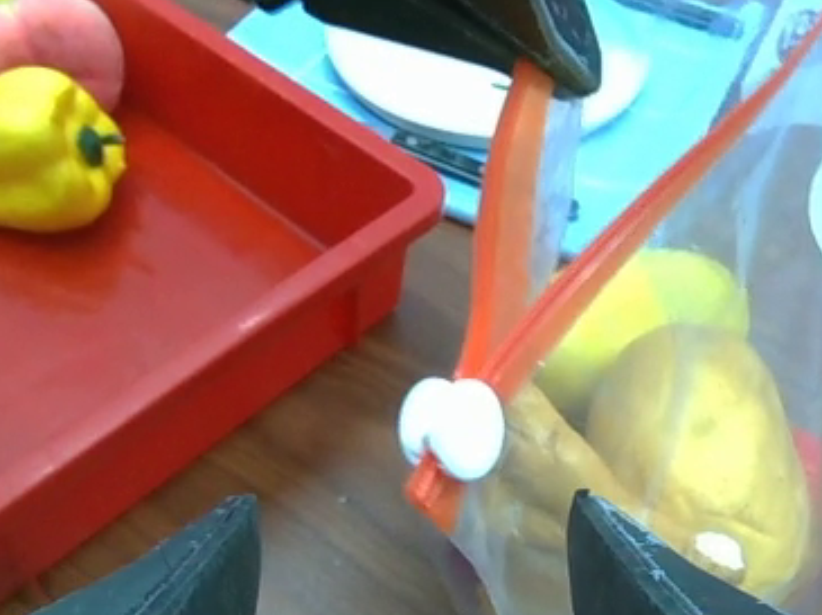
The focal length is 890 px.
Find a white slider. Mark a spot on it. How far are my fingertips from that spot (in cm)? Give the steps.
Where the fingertips would meet: pixel (410, 517), depth: about 14.9 cm
White slider: pixel (453, 426), depth: about 13.1 cm
Ahead = object depth - fingertip depth = 13.1 - 14.9 = -1.8 cm
Right of the fingertips: about 0.7 cm
Down from the fingertips: about -1.5 cm
Straight-line distance = sqrt(ahead^2 + right^2 + down^2) = sqrt((-1.8)^2 + 0.7^2 + (-1.5)^2) = 2.4 cm
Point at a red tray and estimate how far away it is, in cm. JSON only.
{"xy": [190, 388], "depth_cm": 33.2}
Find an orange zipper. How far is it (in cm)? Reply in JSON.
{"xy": [503, 230], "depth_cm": 18.7}
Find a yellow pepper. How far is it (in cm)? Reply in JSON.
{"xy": [19, 149], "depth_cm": 41.2}
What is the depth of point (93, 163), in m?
0.443
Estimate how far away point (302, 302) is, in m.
0.351
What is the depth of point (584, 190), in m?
0.507
